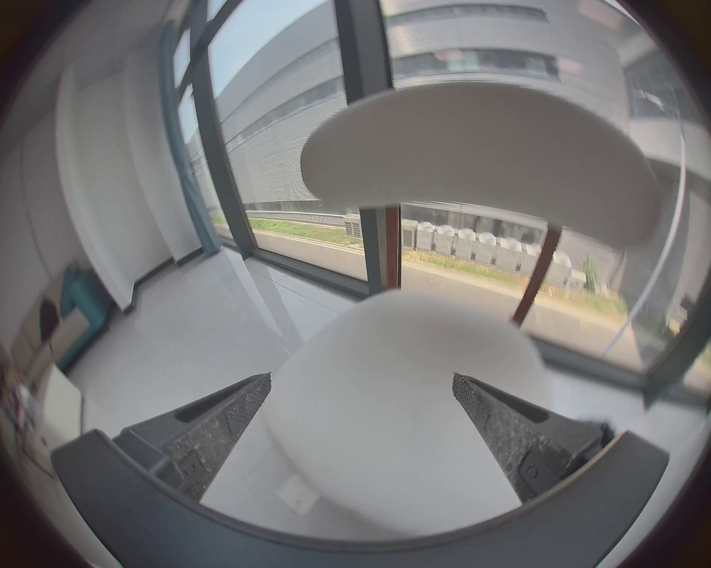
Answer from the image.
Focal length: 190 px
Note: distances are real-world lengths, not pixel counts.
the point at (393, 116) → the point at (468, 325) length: 32.0 cm
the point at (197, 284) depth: 140.2 cm
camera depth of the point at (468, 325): 28.5 cm
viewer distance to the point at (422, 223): 69.2 cm
